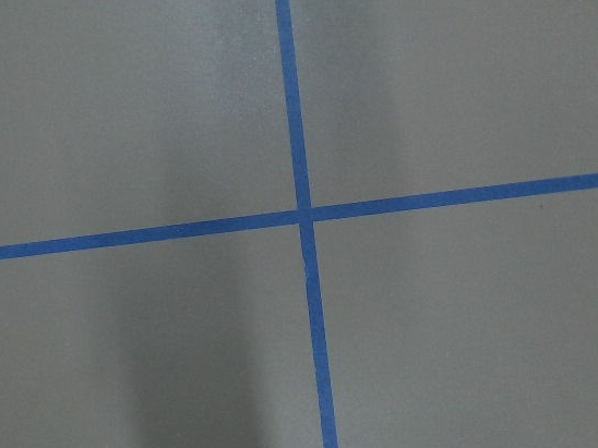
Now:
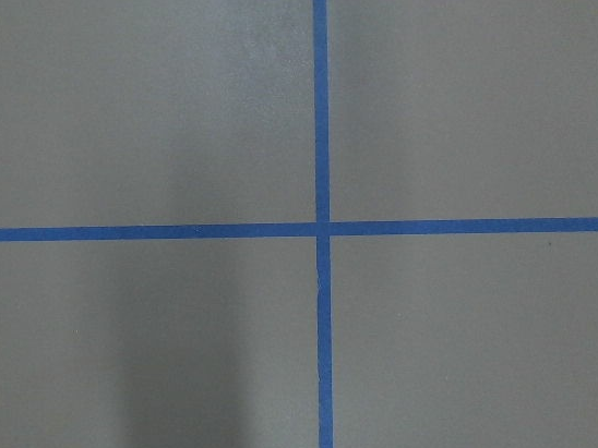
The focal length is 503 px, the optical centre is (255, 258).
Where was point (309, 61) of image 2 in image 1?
[275, 46]
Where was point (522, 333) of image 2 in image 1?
[520, 302]
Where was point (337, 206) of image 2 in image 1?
[317, 191]
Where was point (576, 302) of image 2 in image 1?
[575, 265]
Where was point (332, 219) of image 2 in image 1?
[313, 205]
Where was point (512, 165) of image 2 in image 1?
[494, 129]
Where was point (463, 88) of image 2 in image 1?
[435, 56]
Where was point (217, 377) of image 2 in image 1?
[213, 376]
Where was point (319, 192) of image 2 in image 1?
[298, 178]
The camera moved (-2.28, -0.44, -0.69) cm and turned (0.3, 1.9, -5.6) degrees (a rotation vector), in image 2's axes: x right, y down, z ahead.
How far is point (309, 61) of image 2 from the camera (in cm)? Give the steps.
Same point in image 1: (275, 46)
Lens distortion: small
With the camera's turn undone = (275, 46) rotated by (-0.3, -1.9, 5.6) degrees = (279, 52)
Shift in x = 279 - 309 = -30 px
Pixels from centre = 279 - 255 = 24 px
Depth = (focal length × move right - pixels from centre × move ahead) / shift = (503 × (-2.28) - 24 × (-0.69)) / (-30) = (-1146.84 - (-16.56)) / (-30) = -1130.28 / (-30) = 37.7 cm
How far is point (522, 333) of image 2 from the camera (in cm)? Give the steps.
Same point in image 1: (520, 302)
Lens distortion: small
With the camera's turn undone = (520, 302) rotated by (-0.3, -1.9, 5.6) degrees = (494, 328)
Shift in x = 494 - 522 = -28 px
Pixels from centre = 494 - 255 = 239 px
Depth = (focal length × move right - pixels from centre × move ahead) / shift = (503 × (-2.28) - 239 × (-0.69)) / (-28) = (-1146.84 - (-164.91)) / (-28) = -981.93 / (-28) = 35.1 cm
